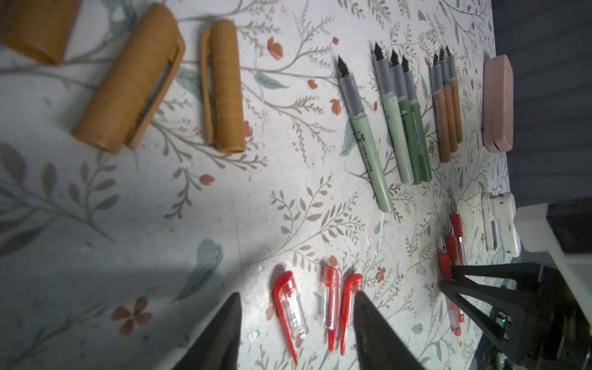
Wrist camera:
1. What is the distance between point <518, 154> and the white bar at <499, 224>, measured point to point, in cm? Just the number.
29.7
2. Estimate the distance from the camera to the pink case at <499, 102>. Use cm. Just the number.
36.8
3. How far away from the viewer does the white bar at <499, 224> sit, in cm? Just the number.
35.2
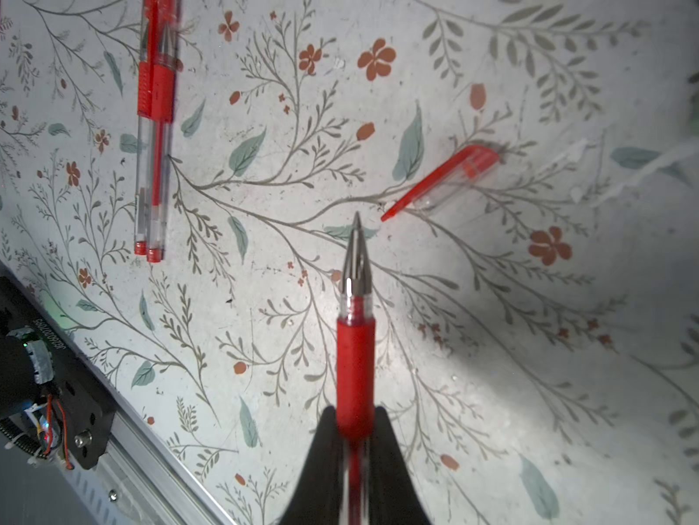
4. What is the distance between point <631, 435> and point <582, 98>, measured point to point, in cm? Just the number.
11.7
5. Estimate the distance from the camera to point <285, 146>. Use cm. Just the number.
15.6
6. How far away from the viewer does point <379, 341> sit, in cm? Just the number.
14.4
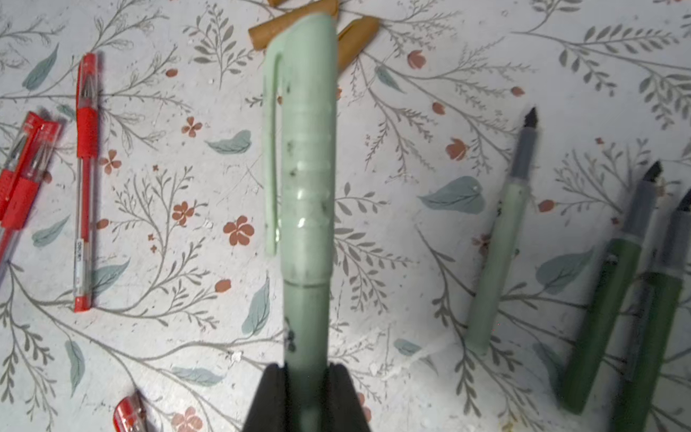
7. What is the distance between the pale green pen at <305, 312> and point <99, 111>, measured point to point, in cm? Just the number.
21.6
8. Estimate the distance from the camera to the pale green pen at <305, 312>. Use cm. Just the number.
7.6
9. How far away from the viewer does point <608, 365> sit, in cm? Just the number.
19.2
